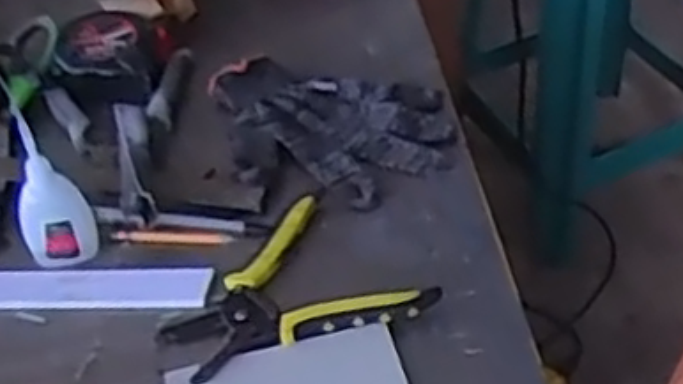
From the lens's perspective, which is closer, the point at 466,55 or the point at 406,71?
the point at 406,71

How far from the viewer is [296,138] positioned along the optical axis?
0.810m

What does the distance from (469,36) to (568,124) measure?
276 mm

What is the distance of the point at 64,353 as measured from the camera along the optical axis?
680mm

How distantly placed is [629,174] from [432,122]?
3.455 feet

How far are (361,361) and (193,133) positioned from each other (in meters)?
0.265

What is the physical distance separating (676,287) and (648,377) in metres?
0.250

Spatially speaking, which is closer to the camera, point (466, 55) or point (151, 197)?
point (151, 197)

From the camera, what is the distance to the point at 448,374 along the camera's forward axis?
0.645 metres

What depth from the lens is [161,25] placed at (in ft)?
2.982

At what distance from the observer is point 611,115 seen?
1.932m

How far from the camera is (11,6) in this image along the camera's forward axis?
938 millimetres

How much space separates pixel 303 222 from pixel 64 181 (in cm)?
15.7

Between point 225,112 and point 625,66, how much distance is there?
1.405m

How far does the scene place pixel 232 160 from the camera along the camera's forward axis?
793 mm

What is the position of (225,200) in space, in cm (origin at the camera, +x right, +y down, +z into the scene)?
(-8.0, 0.6, 76.4)

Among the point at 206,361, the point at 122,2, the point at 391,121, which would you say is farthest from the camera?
the point at 122,2

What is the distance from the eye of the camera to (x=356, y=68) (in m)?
0.896

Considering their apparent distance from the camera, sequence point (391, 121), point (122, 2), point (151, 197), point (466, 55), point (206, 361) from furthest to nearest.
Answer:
point (466, 55) → point (122, 2) → point (391, 121) → point (151, 197) → point (206, 361)

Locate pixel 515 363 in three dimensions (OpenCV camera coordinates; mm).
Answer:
(106, 104, 649)

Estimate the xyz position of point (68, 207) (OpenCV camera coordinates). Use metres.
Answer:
(-0.177, 0.011, 0.719)

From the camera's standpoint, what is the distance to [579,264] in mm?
1850

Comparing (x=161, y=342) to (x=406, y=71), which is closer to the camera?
(x=161, y=342)
